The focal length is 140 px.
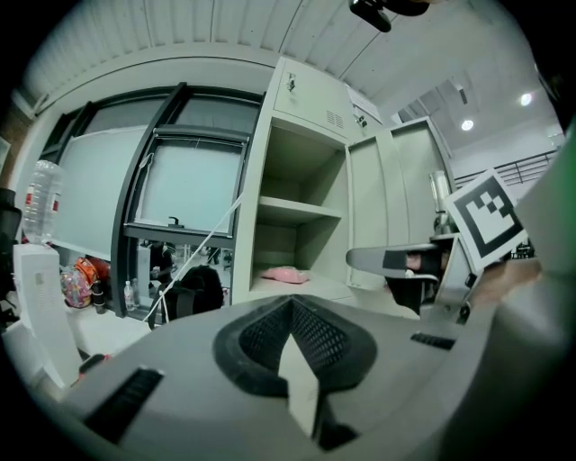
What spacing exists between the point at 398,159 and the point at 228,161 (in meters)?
1.095

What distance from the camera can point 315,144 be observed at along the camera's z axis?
38.3cm

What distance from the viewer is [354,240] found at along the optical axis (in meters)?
0.335

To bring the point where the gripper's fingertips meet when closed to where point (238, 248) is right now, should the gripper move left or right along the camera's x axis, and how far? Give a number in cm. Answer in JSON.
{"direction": "left", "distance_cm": 9.9}

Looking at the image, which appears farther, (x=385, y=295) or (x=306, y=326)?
(x=385, y=295)

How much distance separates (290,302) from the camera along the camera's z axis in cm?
10.0

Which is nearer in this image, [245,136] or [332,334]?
[332,334]

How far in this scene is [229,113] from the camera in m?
1.050

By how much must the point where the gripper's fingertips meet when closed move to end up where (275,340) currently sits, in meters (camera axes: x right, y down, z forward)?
(-0.018, 0.028, -0.028)

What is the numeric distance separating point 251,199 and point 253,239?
0.258ft

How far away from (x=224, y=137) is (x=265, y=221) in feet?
2.777

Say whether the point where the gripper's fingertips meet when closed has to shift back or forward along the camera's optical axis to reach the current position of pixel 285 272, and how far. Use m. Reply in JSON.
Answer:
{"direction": "forward", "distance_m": 0.226}

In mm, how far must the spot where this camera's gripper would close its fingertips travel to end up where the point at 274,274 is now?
248

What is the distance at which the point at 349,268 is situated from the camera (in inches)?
12.67

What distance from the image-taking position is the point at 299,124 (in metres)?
0.316

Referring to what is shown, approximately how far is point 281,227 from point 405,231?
54.4 cm

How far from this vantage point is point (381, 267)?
0.126 meters

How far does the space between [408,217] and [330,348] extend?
30.6 centimetres

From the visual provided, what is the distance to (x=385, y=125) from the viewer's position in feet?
1.692

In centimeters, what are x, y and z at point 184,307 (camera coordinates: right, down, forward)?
(-47.7, 35.8, 48.0)

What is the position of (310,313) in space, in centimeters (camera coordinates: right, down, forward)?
(1.4, 5.7, 8.2)

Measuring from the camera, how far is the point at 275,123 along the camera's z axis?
1.015ft

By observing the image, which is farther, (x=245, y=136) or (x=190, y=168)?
(x=245, y=136)

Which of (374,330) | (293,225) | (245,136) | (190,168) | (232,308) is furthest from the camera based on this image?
(245,136)

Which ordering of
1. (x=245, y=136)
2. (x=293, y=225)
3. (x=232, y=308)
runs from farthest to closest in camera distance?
(x=245, y=136) > (x=293, y=225) > (x=232, y=308)

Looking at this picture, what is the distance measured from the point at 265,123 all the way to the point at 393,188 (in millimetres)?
343

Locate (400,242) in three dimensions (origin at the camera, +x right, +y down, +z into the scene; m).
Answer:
(0.235, 0.028, 0.240)
